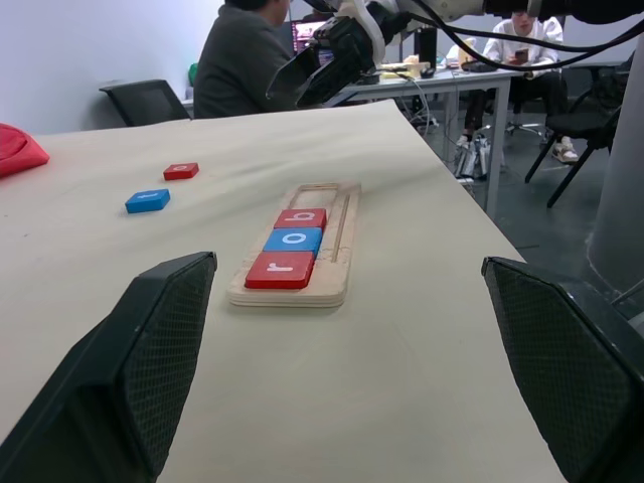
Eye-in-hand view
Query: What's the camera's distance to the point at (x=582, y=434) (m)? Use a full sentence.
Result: From the viewpoint of this photo, the point at (x=582, y=434) is 0.066 metres away.
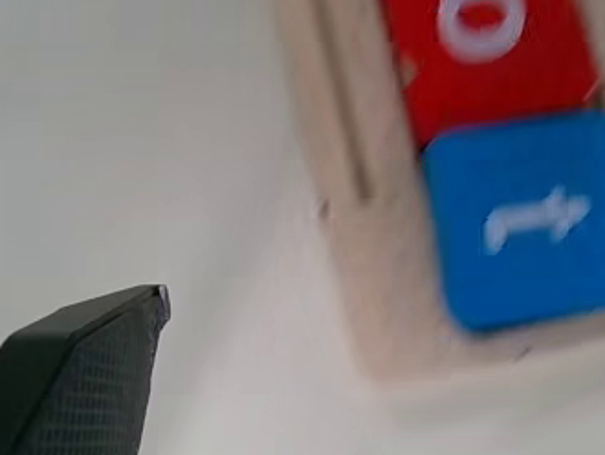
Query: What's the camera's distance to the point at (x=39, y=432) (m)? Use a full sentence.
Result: From the viewpoint of this photo, the point at (x=39, y=432) is 0.067 metres away.
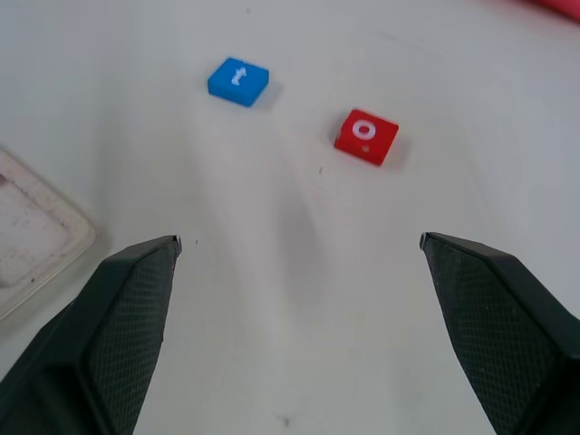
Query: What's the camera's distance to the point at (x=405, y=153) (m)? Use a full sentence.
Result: From the viewpoint of this photo, the point at (x=405, y=153) is 0.225 metres away.
